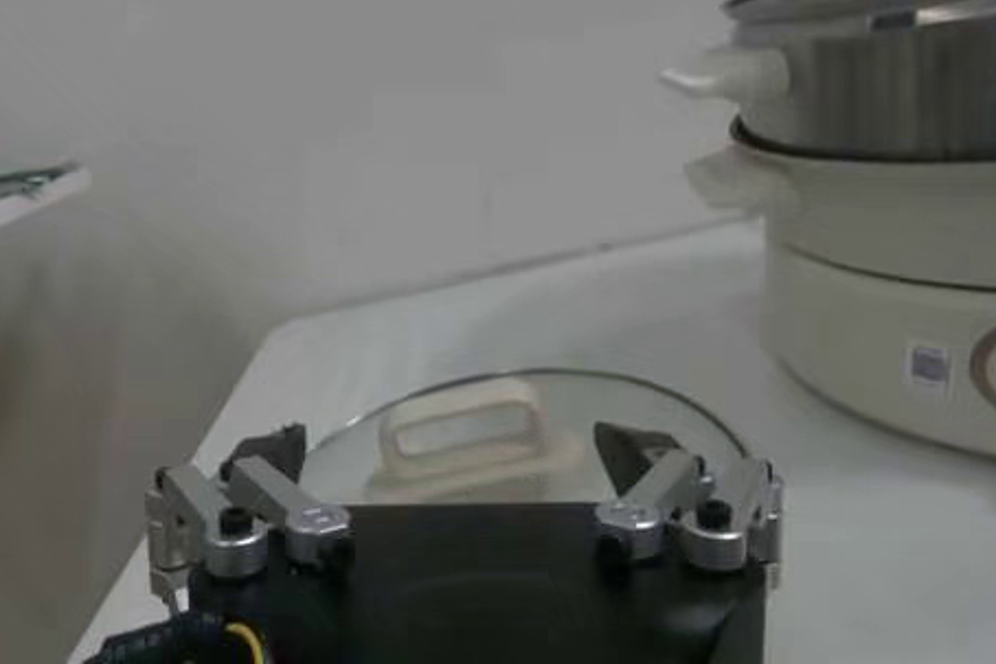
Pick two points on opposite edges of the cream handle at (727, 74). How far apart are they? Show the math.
Physical size: about 6.8 cm
Opposite edges: (661, 74), (788, 74)
Size in pixels = 788 - 661 = 127 px
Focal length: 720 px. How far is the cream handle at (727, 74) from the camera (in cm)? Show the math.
Depth = focal length * physical size / size in pixels = 720 * 6.8 / 127 = 38.6 cm
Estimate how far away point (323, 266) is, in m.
0.746
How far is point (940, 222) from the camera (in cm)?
30.2
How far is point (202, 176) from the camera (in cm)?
72.3
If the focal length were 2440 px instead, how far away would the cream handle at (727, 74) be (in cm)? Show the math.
Depth = focal length * physical size / size in pixels = 2440 * 6.8 / 127 = 130.6 cm
